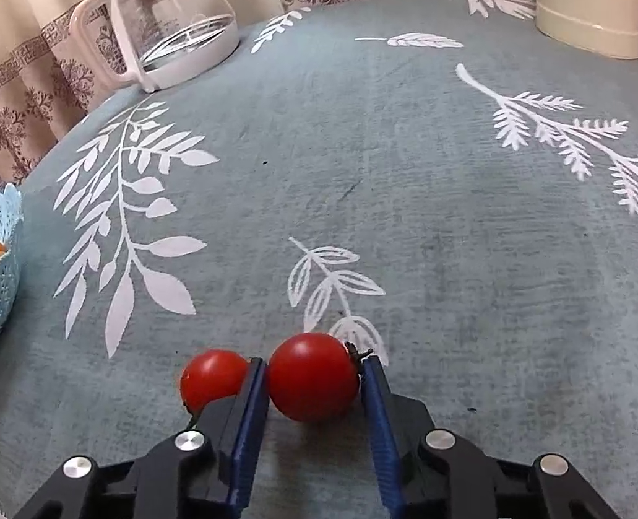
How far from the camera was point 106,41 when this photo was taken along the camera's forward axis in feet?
1.745

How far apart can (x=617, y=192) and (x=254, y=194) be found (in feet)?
0.650

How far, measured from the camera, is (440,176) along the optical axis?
0.602 ft

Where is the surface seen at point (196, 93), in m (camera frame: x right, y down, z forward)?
(-0.123, -0.168, 0.347)

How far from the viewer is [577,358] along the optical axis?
0.358ft

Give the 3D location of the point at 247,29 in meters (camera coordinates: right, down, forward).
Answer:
(-0.103, -0.338, 0.480)

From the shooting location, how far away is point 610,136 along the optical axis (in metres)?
0.171

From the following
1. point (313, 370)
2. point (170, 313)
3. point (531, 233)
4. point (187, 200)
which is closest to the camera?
point (313, 370)

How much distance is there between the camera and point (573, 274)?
0.129 m

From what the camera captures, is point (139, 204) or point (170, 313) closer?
point (170, 313)

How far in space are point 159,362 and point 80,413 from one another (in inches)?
2.02

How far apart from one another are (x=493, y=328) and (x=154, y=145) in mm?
293

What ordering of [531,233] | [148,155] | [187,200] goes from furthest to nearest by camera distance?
1. [148,155]
2. [187,200]
3. [531,233]

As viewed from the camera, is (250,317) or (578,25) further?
(578,25)

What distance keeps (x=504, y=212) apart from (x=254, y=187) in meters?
0.137

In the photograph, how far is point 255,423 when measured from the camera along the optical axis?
8.9 cm

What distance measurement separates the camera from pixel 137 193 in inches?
10.09

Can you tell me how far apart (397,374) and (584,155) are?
0.517ft

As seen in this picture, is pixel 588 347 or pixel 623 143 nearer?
pixel 588 347

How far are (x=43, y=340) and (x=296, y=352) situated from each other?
178mm

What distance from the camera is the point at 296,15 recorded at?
17.70 inches

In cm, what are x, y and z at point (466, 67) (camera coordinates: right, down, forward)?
(11.2, -14.6, 24.8)

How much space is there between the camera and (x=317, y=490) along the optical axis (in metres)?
0.106
